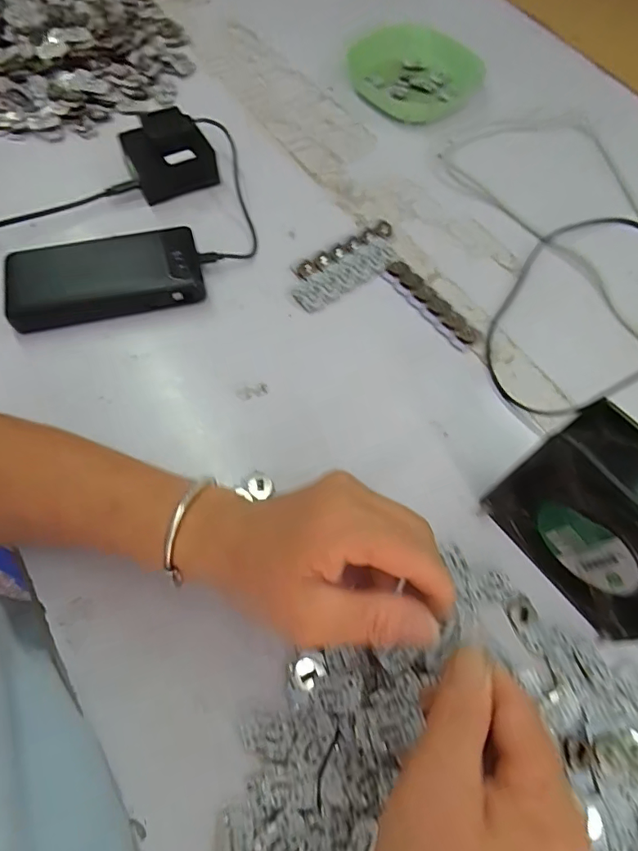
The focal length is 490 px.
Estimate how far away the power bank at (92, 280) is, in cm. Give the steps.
Opposite edges: (5, 295), (200, 264)
Actual size ≈ 16.7 cm
Size in pixels = √((200 - 5)² + (295 - 264)²) = 197 px
Distance from the camera = focal length · actual size / size in pixels = 490 · 16.7 / 197 = 41.5 cm
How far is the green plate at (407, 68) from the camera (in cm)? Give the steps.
Opposite edges: (347, 71), (485, 71)
Actual size ≈ 16.1 cm
Size in pixels = 485 - 347 = 138 px
Distance from the camera = focal length · actual size / size in pixels = 490 · 16.1 / 138 = 57.2 cm
